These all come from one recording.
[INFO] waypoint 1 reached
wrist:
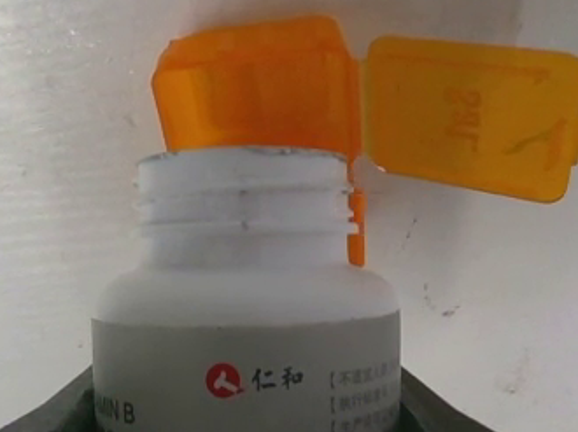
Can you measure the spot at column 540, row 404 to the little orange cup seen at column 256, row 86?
0.154 m.
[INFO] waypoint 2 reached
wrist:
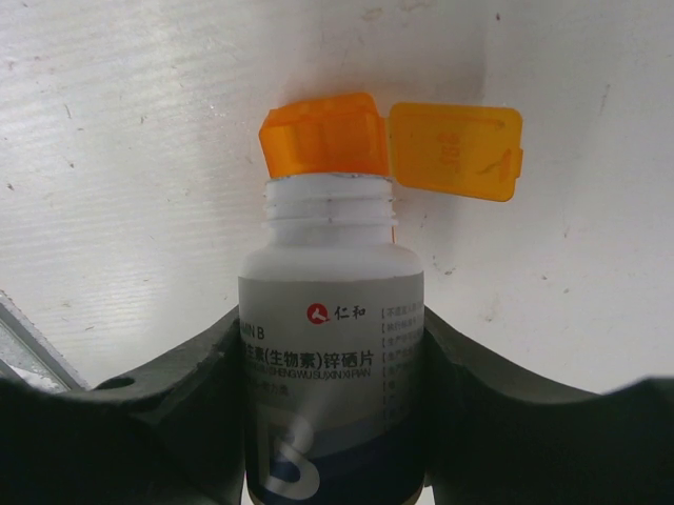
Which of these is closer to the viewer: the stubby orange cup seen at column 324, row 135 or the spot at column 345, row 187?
The spot at column 345, row 187.
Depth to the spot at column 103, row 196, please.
0.164 m.
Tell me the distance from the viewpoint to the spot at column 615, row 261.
0.191 m.
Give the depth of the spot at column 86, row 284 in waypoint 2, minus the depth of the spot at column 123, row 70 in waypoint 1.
0.041 m.
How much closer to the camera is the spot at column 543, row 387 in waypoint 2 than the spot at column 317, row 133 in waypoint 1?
0.062 m.
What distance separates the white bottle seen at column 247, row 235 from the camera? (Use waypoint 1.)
0.097 m.
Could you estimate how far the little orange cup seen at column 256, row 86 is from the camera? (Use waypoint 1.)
0.129 m.
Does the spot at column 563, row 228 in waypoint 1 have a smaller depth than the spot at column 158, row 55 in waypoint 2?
No.
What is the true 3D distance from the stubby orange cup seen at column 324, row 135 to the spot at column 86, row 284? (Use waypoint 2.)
0.145 m.
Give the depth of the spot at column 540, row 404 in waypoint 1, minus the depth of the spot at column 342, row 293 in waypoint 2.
0.130 m.
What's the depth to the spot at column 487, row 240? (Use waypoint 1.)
0.183 m.
